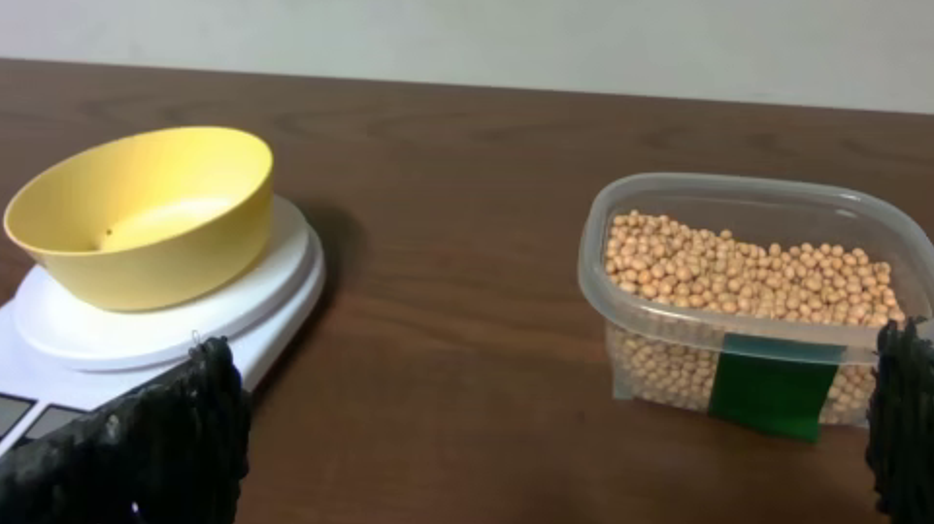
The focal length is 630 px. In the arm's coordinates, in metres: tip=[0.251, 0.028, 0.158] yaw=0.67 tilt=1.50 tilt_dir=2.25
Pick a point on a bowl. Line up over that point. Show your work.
Bowl: at (136, 220)
Going straight down, the gripper lands: below the picture
Offset right in the picture ≈ -0.232 m
Offset up in the picture ≈ 0.224 m
Picture right, in the arm's axes = (cos(yaw), sin(yaw)) = (cos(0.67), sin(0.67)) = (0.784, 0.621)
Picture up, in the arm's axes = (-sin(yaw), cos(yaw)) = (-0.621, 0.784)
Move = offset right · picture right + offset up · picture up = -0.232 · (0.784, 0.621) + 0.224 · (-0.621, 0.784) = (-0.321, 0.032) m
Goal = tip + move = (0.251, 0.028) + (-0.321, 0.032) = (-0.070, 0.060) m
Length of the move = √((-0.321)² + 0.032²) = 0.323 m
Lined up already (within 0.02 m)? 0.323 ≥ 0.02, so no
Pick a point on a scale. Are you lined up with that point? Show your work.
Scale: at (55, 356)
Going straight down, the gripper lands: below the picture
Offset right in the picture ≈ -0.227 m
Offset up in the picture ≈ 0.140 m
Picture right, in the arm's axes = (cos(yaw), sin(yaw)) = (cos(0.67), sin(0.67)) = (0.784, 0.621)
Picture up, in the arm's axes = (-sin(yaw), cos(yaw)) = (-0.621, 0.784)
Move = offset right · picture right + offset up · picture up = -0.227 · (0.784, 0.621) + 0.140 · (-0.621, 0.784) = (-0.265, -0.031) m
Goal = tip + move = (0.251, 0.028) + (-0.265, -0.031) = (-0.014, -0.003) m
Length of the move = √((-0.265)² + (-0.031)²) = 0.267 m
Lined up (within 0.02 m)? 0.267 ≥ 0.02, so no
